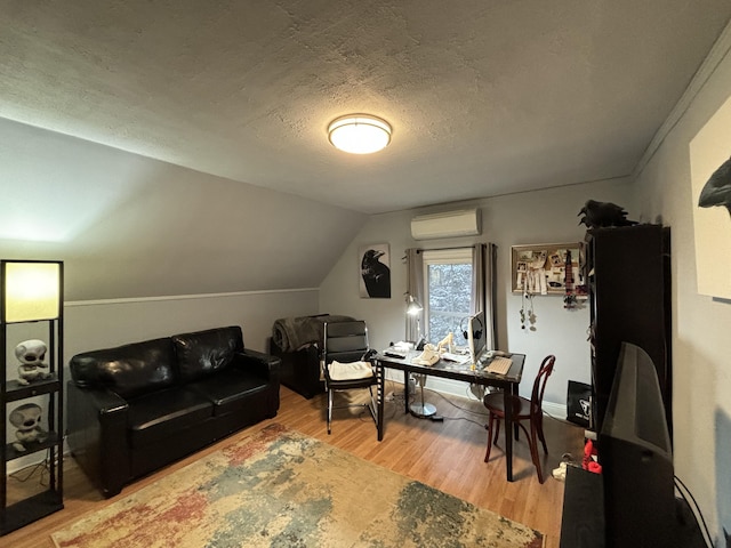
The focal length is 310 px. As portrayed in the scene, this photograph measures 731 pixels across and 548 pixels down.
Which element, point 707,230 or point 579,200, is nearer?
point 707,230

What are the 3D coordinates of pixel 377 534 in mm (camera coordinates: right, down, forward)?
(72, 1564, 1829)

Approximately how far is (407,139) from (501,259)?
6.89 ft

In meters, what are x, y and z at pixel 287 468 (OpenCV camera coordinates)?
(-0.62, 1.56, 2.44)

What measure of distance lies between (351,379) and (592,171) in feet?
9.73

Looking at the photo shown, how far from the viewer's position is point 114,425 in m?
2.17

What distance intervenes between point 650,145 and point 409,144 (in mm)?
1662

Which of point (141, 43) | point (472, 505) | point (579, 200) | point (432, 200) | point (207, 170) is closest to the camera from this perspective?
point (141, 43)

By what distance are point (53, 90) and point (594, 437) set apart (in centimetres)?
355

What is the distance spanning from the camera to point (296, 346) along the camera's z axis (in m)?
4.11

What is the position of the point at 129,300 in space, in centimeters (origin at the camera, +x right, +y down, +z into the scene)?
(-244, 28, 316)

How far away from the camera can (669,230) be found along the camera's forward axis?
171 centimetres

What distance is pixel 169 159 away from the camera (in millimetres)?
2262

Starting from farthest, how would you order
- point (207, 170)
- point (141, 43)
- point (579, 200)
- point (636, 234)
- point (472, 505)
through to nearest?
point (579, 200), point (207, 170), point (472, 505), point (636, 234), point (141, 43)

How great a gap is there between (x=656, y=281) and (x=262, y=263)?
3766 millimetres

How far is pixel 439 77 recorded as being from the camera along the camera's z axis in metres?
1.35

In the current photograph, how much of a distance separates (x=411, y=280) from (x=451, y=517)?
256 centimetres

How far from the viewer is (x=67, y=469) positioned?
2.46m

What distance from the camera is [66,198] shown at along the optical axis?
2148 millimetres

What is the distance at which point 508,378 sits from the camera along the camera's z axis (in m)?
2.37

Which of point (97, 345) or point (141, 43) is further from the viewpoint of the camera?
point (97, 345)

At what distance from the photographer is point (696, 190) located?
129 cm

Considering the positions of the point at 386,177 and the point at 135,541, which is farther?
the point at 386,177
